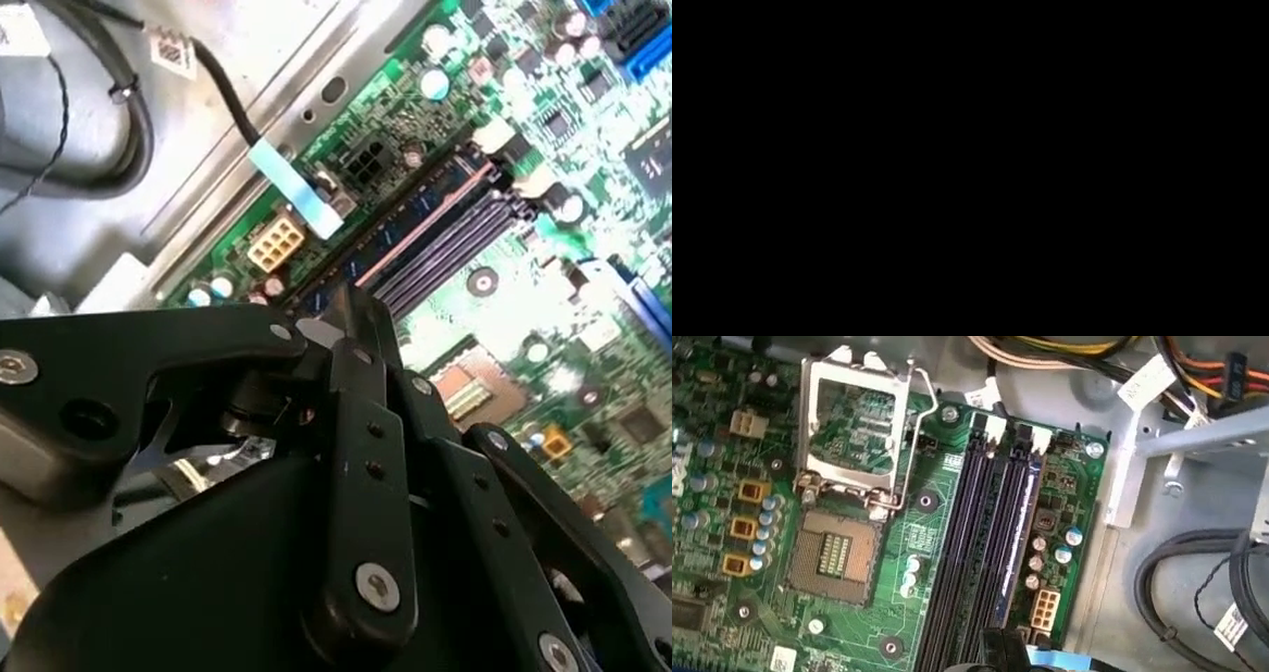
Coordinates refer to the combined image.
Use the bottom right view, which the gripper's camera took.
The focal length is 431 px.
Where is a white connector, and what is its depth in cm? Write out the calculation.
Pixel: (1040, 610)
Opposite edges: (1039, 629), (1049, 590)
Span in the image = sqrt((1049 - 1039)^2 + (629 - 590)^2) = 40 px
Physical span ≈ 1.9 cm
Distance from the camera = focal length * physical span / span in the image = 431 * 1.9 / 40 = 20.5 cm
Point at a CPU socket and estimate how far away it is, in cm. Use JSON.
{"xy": [846, 553], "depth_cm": 21.1}
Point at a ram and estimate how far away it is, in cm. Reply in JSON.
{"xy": [1020, 525], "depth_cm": 19.9}
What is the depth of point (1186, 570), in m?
0.229
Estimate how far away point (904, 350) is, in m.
0.171
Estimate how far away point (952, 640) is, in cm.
20.9
